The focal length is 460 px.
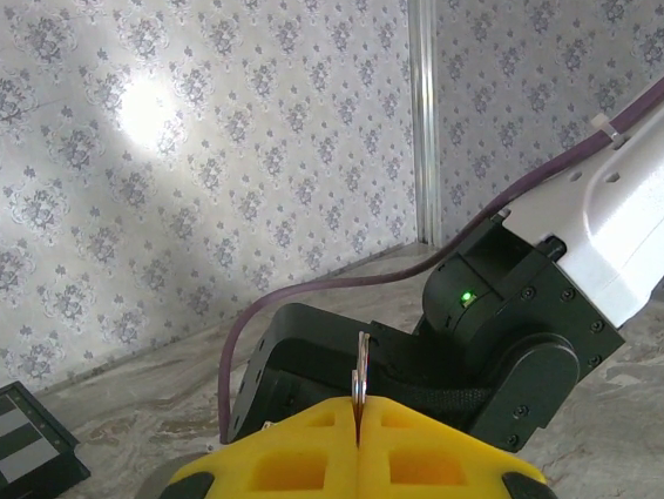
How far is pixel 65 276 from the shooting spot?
620mm

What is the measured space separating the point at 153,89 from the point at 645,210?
0.63 m

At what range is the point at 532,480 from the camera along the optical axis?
0.06 meters

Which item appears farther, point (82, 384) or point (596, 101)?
point (596, 101)

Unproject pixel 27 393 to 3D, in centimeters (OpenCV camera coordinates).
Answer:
(-34.5, 16.4, 52.8)

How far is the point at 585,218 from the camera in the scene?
7.37 inches

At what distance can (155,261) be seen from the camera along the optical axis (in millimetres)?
692

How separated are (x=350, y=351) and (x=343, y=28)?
765 mm

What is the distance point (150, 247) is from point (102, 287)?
8.5cm

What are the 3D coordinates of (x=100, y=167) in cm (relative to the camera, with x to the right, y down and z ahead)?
(-30.9, -11.0, 62.4)

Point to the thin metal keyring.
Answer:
(361, 363)

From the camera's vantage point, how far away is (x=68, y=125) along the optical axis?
592mm

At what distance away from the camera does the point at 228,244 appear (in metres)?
0.76

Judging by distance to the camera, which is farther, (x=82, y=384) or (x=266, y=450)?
(x=82, y=384)

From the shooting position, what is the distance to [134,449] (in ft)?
1.59

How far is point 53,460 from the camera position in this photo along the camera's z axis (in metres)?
0.43

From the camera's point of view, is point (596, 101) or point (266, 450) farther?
point (596, 101)

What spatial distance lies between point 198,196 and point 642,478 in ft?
2.11
